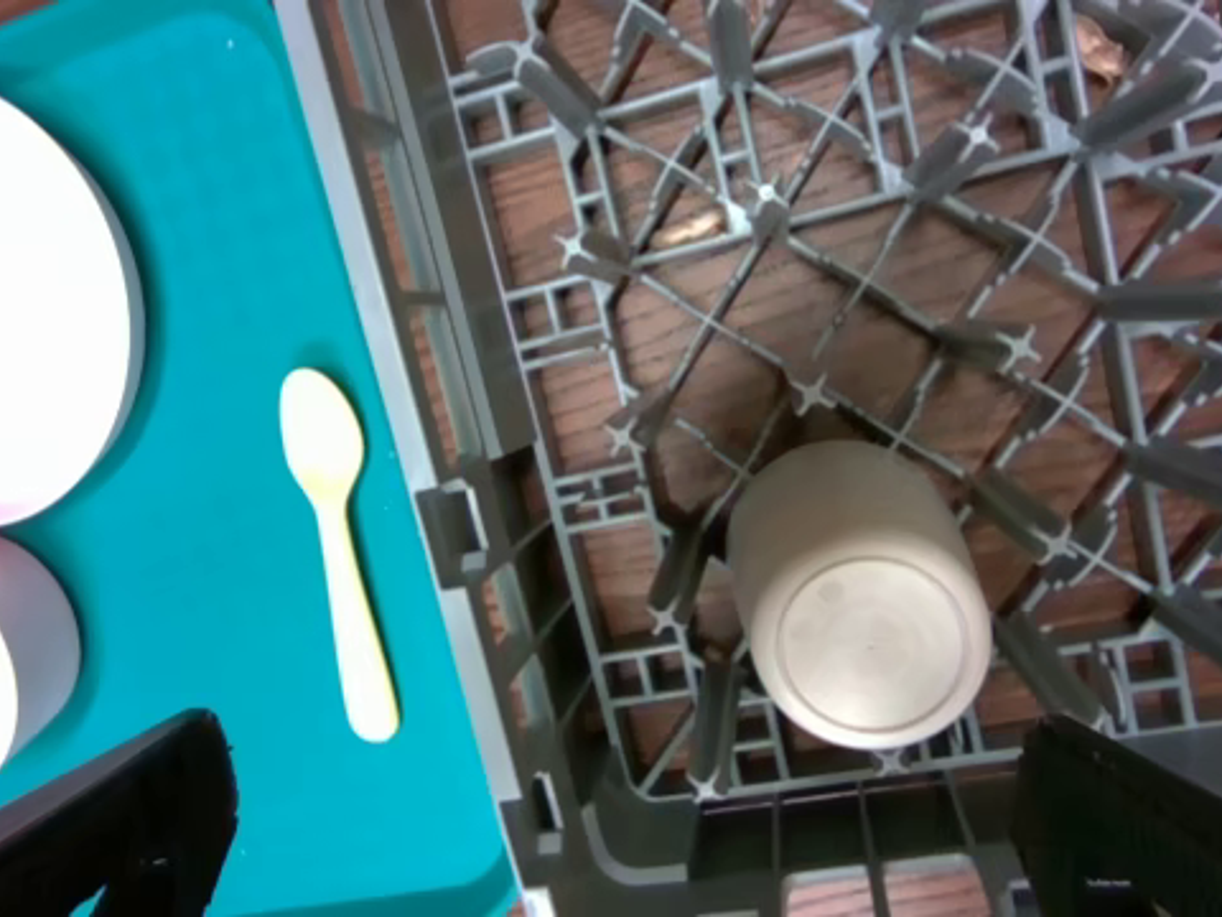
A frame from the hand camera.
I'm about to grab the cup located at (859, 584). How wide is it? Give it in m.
The real width of the cup located at (859, 584) is roughly 0.056 meters.
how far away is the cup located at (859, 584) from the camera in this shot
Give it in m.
The depth of the cup located at (859, 584) is 0.194 meters.
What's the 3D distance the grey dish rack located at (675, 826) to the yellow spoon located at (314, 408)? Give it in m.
From the grey dish rack located at (675, 826) to the yellow spoon located at (314, 408) it is 0.213 meters.
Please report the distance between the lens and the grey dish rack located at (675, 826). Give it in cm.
The distance from the camera to the grey dish rack located at (675, 826) is 30.8 centimeters.
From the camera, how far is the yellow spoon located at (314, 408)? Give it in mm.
From where the picture was taken, the yellow spoon located at (314, 408) is about 328 millimeters away.
